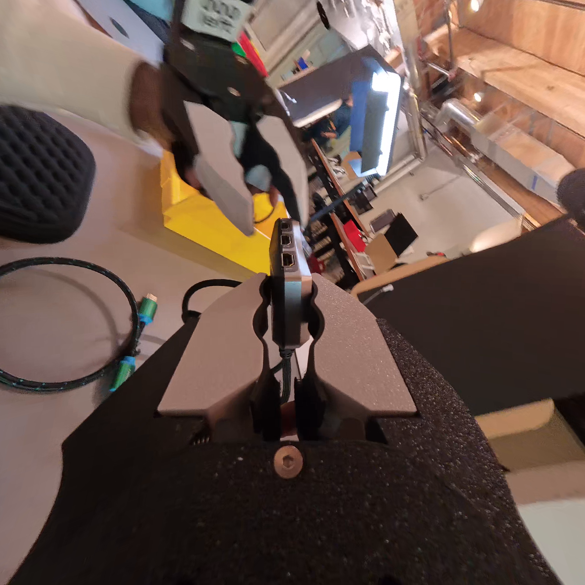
Would the surface at (x=180, y=388) be more than 0.2 metres from the camera in this shot? Reply YES or NO. NO
How much further away from here is the surface at (x=174, y=374) than the surface at (x=482, y=521)? Report lengths in m. Answer in a sentence. The depth gap between the surface at (x=482, y=521) and the farther surface at (x=174, y=374) is 0.029 metres.
Need depth of the surface at (x=396, y=69) from the camera. Report lengths in m. Answer in a sentence. From the look of it, the surface at (x=396, y=69) is 4.696 metres from the camera.
Checking: how far is the surface at (x=498, y=159) from my camera right now? Report lengths in m. Answer in a sentence. In this image, the depth of the surface at (x=498, y=159) is roughly 3.180 metres.
